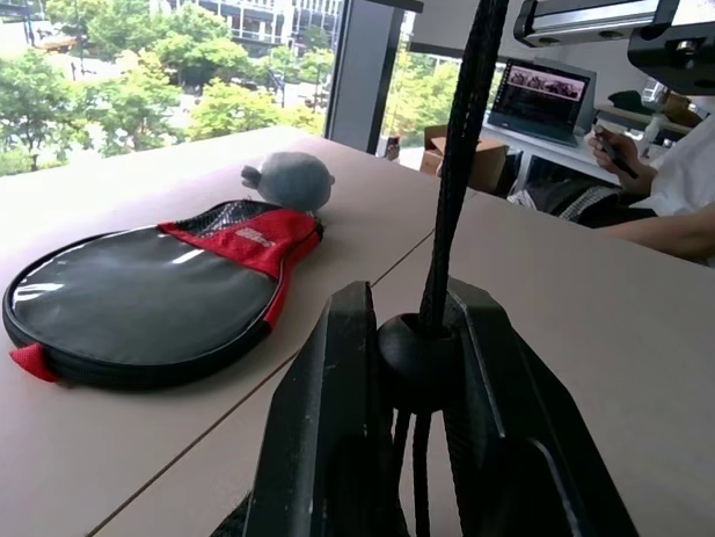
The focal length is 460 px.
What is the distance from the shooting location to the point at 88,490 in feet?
0.672

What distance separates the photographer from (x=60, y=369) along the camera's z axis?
0.833 ft

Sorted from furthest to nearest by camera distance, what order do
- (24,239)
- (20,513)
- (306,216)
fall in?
(306,216) > (24,239) > (20,513)

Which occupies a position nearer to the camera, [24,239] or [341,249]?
[24,239]

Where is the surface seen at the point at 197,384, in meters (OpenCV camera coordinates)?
(-0.096, 0.070, 0.274)

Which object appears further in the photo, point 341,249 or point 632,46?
point 341,249

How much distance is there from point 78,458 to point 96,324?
0.274ft

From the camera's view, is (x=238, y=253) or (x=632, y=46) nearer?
(x=632, y=46)

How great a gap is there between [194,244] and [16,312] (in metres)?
0.135

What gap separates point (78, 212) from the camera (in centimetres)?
40.6

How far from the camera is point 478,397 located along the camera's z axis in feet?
0.217

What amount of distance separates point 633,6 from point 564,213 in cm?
97.1

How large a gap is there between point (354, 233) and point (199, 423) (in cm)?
28.0

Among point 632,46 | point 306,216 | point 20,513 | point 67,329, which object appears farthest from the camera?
point 306,216

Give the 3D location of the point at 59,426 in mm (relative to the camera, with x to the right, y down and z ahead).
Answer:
(-150, 80, 229)

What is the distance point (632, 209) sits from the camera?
3.228ft

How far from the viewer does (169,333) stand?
285mm

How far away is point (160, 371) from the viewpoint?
0.262 m

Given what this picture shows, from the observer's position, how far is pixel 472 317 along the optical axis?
78mm

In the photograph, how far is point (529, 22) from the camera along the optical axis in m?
0.149

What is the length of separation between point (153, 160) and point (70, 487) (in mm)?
423

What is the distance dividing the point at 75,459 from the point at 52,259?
16.6 cm

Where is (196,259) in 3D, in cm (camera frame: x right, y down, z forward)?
(-12.6, -0.7, 35.9)
